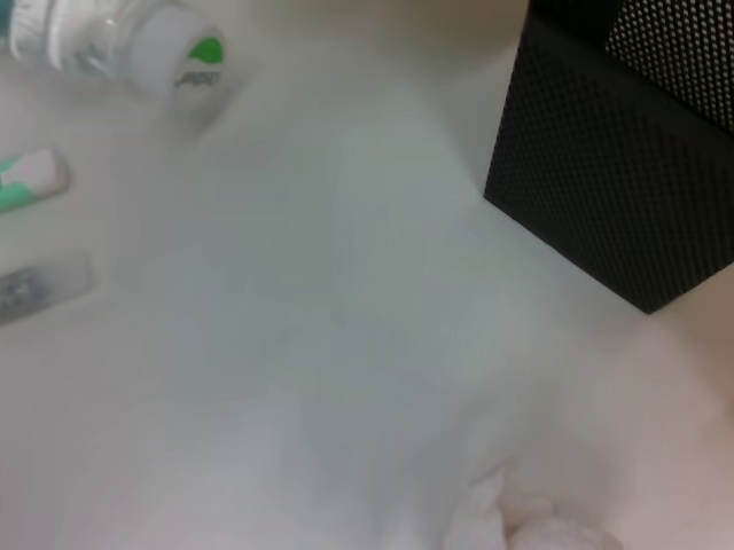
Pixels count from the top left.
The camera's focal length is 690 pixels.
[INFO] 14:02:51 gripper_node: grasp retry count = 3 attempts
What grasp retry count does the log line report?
The log line reports 3 attempts.
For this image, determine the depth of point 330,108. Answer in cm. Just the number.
26.5
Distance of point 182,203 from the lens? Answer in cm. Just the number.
25.9
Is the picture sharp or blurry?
It is rather soft and blurry, especially toward the left side and the bottom.
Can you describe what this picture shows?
A pale tabletop with a black mesh container at the upper right, a bottle with a white cap at the upper left, two partly visible small items on the left edge, and something white and crumpled at the bottom.
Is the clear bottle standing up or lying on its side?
The bottle is lying on its side.
